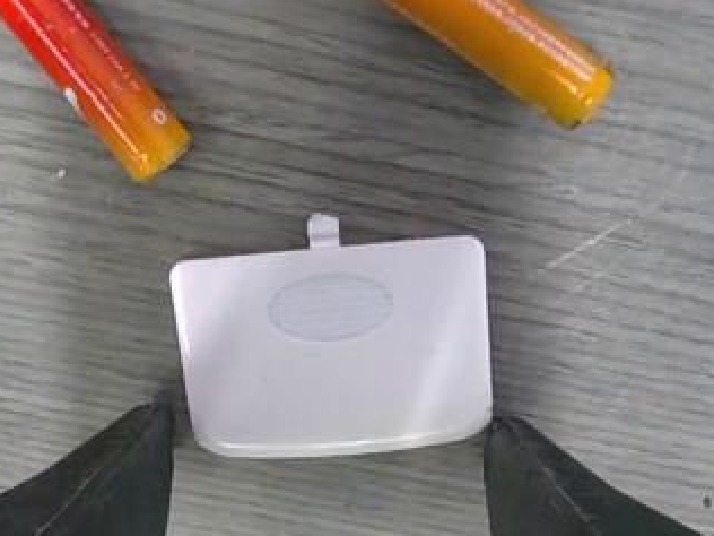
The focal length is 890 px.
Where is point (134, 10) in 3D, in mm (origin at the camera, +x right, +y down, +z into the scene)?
(-32, -36, 127)

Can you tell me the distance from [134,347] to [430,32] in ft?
0.223

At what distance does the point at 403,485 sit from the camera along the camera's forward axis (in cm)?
15.3

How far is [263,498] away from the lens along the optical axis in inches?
6.04

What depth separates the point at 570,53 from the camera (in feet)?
0.396

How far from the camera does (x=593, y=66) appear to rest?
121mm

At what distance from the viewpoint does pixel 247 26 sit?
0.420ft

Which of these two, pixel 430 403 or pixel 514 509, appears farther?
pixel 430 403

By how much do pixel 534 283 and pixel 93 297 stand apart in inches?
2.77

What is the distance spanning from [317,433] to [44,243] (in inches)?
2.07

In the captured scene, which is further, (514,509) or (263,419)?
(263,419)

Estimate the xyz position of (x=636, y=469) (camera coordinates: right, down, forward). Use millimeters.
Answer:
(48, 35, 152)

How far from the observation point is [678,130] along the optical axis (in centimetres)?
13.3

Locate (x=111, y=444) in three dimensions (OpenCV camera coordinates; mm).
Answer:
(-34, 24, 120)

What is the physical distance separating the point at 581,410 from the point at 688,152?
4.5 centimetres

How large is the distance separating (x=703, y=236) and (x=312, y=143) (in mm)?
62

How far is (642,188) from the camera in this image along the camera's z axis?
0.445 feet

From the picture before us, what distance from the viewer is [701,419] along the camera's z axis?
0.488 ft

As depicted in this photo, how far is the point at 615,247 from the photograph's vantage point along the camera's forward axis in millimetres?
139

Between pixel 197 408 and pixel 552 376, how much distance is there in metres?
0.058

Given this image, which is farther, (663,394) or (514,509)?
(663,394)
